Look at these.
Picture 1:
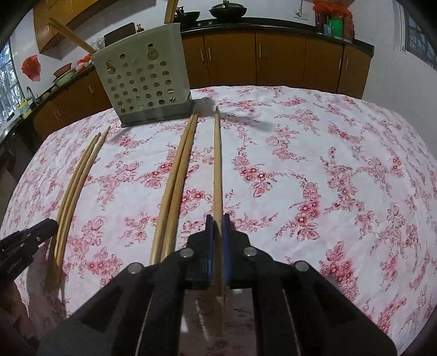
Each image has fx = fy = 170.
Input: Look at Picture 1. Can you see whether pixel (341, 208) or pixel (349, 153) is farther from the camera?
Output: Pixel (349, 153) is farther.
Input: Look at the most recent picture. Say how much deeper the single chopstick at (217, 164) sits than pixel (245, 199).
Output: Depth difference is 2.7 centimeters.
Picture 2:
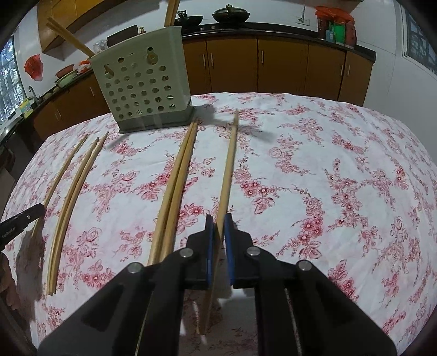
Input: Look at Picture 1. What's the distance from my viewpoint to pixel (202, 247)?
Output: It's about 8.6 centimeters away.
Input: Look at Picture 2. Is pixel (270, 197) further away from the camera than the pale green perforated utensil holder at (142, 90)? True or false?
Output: False.
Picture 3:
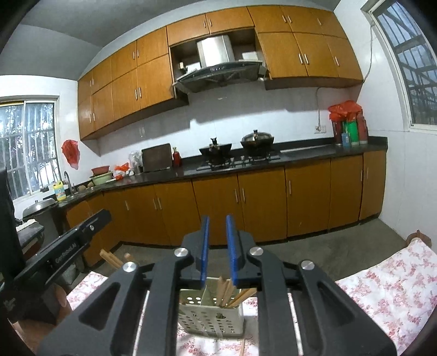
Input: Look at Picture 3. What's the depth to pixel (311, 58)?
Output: The camera is 112.2 centimeters from pixel (311, 58).
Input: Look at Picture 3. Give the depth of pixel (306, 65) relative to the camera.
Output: I'd estimate 115.4 centimeters.
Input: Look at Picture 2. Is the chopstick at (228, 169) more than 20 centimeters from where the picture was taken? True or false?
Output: False.
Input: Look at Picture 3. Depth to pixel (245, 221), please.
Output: 140.5 centimeters or so.
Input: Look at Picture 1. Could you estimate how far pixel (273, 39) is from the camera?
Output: Roughly 88.5 centimeters.
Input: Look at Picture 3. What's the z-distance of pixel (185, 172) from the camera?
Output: About 150.0 centimeters.
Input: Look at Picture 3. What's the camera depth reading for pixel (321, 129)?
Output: About 160.2 centimeters.
